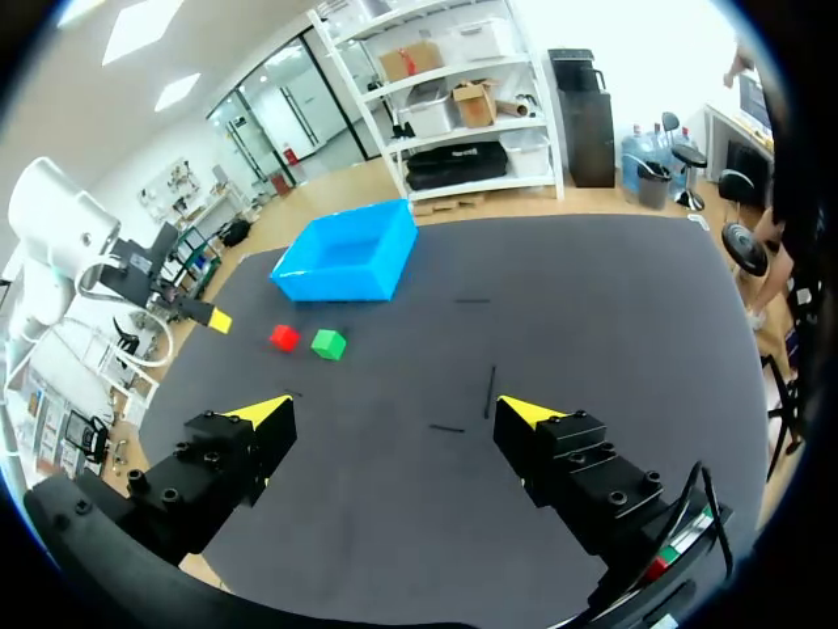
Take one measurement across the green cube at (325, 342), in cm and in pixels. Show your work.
True size ≈ 4.6 cm
Edges: (314, 337), (344, 352)
Size in the image = sqrt((344 - 314)^2 + (352 - 337)^2) = 34 px
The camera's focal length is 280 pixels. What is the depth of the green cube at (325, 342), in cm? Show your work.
Distance = focal length * true size / size in the image = 280 * 4.6 / 34 = 37.9 cm
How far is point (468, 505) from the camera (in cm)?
19.6
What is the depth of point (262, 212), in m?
3.951
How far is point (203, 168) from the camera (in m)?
3.209
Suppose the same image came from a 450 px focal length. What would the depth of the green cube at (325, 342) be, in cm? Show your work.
Distance = focal length * true size / size in the image = 450 * 4.6 / 34 = 60.9 cm
